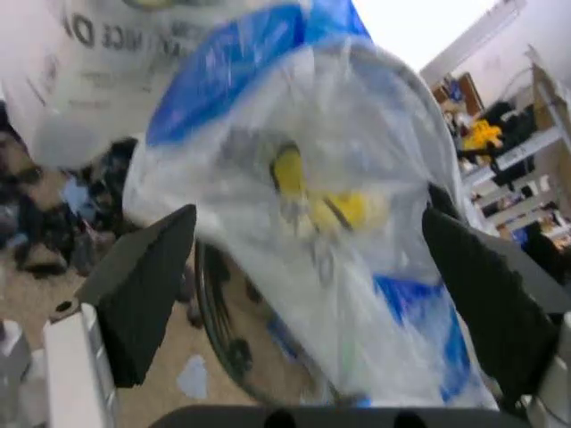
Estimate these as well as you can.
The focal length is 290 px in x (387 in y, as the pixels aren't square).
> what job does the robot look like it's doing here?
It seems to be picking up or sorting trash in a cluttered area.
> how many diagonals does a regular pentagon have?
A regular pentagon has five diagonals.
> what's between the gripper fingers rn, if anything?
a crumpled, mostly clear wrapper or bag
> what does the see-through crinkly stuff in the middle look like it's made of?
thin clear plastic
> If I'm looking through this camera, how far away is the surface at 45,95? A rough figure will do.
approx. 22 cm
